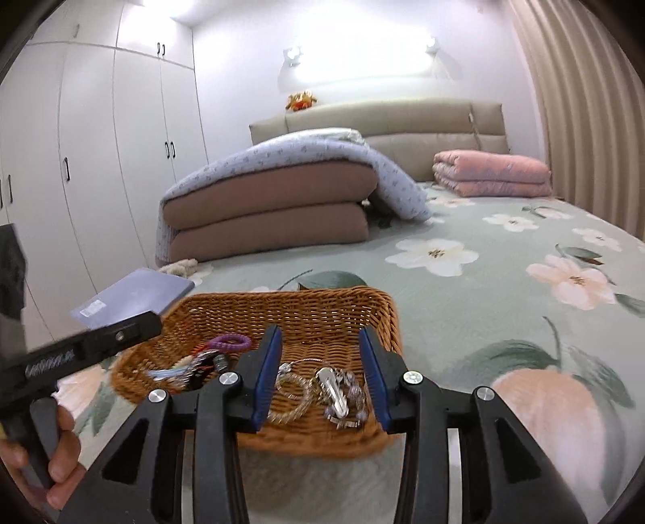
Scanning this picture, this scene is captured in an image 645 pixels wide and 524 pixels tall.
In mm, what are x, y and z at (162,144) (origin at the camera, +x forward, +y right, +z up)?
(1306, -1107, 865)

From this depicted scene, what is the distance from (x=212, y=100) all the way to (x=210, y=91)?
10.4 cm

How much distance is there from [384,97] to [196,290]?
5.858 ft

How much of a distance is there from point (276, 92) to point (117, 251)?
1589 mm

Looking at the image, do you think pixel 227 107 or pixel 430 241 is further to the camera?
pixel 227 107

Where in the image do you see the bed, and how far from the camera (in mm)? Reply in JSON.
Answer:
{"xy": [484, 290], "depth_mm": 324}

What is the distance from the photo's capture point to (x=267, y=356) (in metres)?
0.092

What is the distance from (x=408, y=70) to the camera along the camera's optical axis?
1335 millimetres

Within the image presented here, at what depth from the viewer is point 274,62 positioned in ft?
4.744

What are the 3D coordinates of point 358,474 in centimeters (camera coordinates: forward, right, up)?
(13.9, 2.9, -15.8)

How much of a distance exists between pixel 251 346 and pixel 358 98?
1855mm

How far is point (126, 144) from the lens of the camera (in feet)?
3.271

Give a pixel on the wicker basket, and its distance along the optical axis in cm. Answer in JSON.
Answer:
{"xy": [306, 310], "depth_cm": 28.4}

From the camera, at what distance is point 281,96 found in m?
1.572

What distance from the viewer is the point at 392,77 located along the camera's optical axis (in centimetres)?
138.6

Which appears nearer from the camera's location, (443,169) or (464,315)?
(464,315)

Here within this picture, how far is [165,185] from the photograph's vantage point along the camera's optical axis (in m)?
1.385

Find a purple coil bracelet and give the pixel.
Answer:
(233, 343)

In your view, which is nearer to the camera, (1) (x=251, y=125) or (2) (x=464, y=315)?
(2) (x=464, y=315)

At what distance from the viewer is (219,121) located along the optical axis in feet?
5.601
